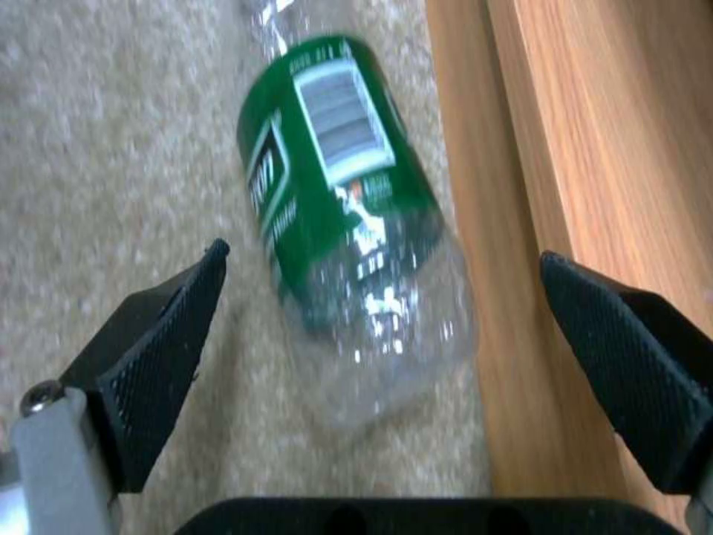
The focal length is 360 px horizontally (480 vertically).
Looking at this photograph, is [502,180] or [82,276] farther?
[502,180]

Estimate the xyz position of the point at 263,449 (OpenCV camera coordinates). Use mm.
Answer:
(-35, 51, 133)

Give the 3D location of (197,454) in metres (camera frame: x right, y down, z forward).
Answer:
(-0.056, 0.049, 0.125)

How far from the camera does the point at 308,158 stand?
0.105 metres

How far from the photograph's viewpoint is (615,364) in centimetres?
8.8

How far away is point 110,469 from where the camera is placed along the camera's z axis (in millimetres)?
69

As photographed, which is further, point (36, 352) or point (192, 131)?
point (192, 131)

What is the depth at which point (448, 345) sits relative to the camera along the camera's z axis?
0.348 feet

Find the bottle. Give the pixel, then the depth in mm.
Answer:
[350,223], 99 mm

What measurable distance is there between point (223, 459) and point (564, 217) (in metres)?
0.132

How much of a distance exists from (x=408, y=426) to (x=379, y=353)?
0.062 meters

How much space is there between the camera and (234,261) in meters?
0.148

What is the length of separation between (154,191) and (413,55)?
15.5 centimetres

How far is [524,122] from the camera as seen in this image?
0.442 feet

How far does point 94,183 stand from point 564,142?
0.175 meters

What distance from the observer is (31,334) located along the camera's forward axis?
0.118m

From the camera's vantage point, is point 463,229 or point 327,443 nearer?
point 327,443

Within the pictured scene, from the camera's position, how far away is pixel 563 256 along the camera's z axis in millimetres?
115
